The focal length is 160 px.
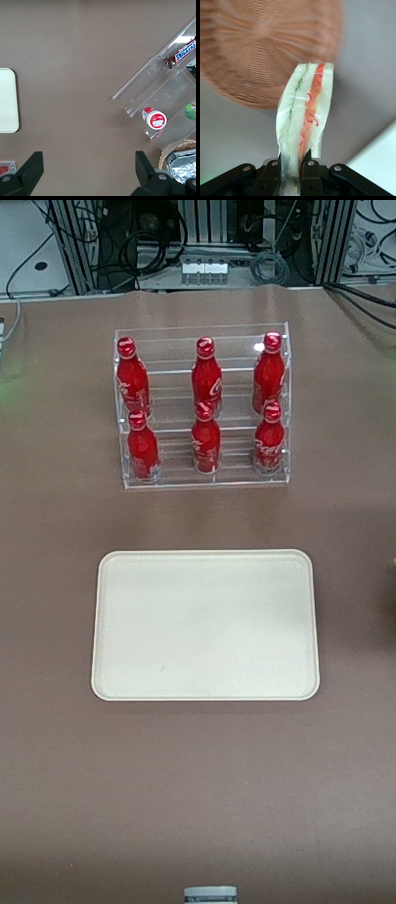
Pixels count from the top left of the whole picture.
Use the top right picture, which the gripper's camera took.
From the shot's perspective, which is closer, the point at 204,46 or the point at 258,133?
the point at 204,46

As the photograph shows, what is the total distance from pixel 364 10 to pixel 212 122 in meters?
0.43

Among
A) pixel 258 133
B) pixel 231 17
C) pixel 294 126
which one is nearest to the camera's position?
pixel 294 126

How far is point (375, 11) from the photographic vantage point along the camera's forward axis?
0.849 feet

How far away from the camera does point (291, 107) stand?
14.3cm

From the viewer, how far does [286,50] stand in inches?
12.17

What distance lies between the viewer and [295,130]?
0.13 m

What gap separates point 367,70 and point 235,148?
14.94 inches

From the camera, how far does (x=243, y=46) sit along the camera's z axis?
330 mm

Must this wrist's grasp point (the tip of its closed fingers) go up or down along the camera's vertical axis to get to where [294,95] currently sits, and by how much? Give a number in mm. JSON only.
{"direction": "up", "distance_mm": 57}

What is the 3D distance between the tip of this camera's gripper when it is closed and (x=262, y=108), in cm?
16.1

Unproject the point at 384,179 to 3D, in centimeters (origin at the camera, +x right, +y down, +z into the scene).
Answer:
(19.6, 18.5, 33.9)

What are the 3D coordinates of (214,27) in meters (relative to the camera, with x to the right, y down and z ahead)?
(-0.168, -0.143, 0.333)

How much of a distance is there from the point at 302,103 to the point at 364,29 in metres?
0.21

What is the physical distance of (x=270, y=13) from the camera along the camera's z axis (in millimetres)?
298

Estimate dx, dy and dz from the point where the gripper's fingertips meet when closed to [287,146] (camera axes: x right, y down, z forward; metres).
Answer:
(-0.008, -0.016, -0.036)

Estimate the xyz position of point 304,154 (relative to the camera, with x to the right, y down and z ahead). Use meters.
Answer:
(0.005, 0.045, 0.126)

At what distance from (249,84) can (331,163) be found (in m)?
0.26

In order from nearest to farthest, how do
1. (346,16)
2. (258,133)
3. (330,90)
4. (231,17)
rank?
(330,90)
(346,16)
(231,17)
(258,133)

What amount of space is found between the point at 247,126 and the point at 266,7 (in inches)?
10.53

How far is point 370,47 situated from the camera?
0.28m

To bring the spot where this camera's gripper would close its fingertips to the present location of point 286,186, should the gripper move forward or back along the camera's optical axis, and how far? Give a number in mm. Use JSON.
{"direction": "back", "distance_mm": 46}

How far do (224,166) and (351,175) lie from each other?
0.46 meters

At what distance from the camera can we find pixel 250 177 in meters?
0.11

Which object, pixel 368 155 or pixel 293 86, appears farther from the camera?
pixel 368 155

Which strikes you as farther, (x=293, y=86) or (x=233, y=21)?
(x=233, y=21)

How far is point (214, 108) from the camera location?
0.41 m
